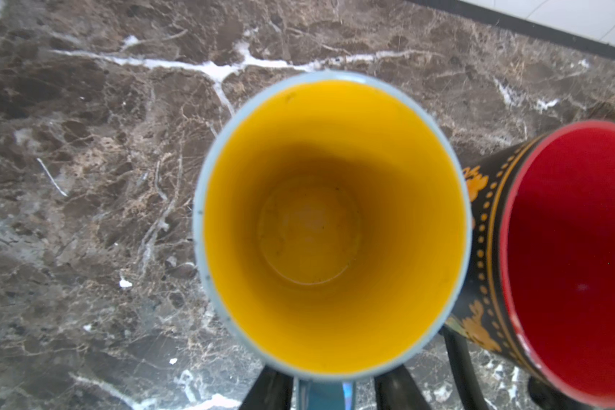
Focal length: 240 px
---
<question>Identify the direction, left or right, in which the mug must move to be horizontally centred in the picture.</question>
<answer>left</answer>
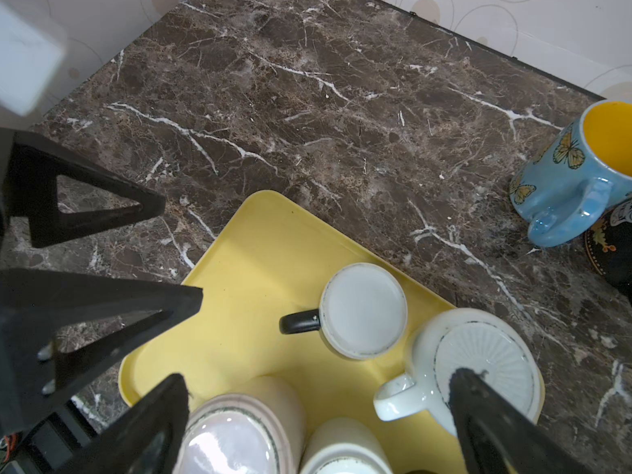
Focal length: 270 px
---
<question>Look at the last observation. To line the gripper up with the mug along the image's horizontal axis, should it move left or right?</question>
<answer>right</answer>
